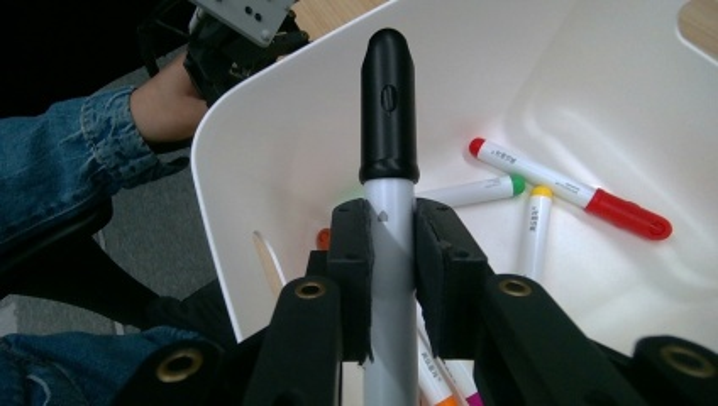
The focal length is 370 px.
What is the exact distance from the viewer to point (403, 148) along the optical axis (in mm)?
102

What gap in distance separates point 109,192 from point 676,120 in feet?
1.425

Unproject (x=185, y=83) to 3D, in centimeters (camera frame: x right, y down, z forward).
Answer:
(-13.7, -9.5, 29.0)

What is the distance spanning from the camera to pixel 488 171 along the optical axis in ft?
0.888

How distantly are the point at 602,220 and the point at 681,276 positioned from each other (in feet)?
0.172

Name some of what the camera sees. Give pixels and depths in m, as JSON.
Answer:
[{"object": "black cap", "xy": [388, 102], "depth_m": 0.103}]

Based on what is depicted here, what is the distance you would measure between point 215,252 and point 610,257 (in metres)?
0.237

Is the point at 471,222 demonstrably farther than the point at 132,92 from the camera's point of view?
No

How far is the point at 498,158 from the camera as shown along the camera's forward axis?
263mm

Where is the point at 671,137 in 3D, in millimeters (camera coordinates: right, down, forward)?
(192, -41, 224)

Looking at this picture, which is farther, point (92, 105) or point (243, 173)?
point (92, 105)

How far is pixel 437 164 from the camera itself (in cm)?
27.9

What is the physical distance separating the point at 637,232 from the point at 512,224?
0.240 ft

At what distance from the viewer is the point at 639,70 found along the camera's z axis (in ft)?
0.721

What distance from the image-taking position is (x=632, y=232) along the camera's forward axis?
237mm

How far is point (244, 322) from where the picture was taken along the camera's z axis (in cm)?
12.5

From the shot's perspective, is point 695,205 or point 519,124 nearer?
point 695,205

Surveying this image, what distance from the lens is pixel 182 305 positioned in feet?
1.290
